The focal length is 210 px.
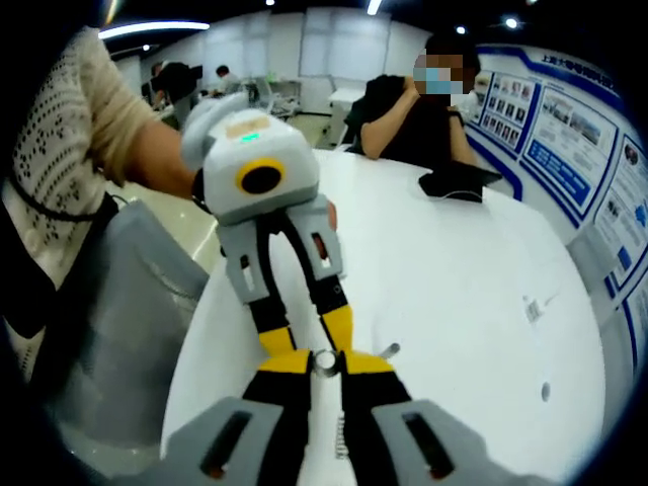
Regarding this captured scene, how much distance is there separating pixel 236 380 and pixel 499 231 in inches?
25.47

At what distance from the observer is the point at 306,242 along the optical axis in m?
0.147

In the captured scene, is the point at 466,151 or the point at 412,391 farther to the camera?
the point at 466,151

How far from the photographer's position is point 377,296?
0.286 meters

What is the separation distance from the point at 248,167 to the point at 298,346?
8.08 inches

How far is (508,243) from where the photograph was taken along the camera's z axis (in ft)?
1.329

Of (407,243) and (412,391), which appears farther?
(407,243)

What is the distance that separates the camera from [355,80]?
9.302 ft

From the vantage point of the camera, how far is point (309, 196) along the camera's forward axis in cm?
14.7

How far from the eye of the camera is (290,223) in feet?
0.496

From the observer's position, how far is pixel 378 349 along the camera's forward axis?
0.234 m

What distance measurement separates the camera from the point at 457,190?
1.596 ft

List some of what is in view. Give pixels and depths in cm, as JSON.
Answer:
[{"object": "seated person", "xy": [425, 112], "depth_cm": 52.8}]

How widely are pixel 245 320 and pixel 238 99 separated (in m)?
0.236

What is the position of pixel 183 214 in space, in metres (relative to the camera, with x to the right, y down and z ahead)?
(-1.289, -0.323, 1.582)

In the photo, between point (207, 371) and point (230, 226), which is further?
point (207, 371)

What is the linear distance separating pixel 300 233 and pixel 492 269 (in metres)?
0.408

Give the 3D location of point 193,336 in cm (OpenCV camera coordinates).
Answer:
(-17.0, 11.0, 21.6)
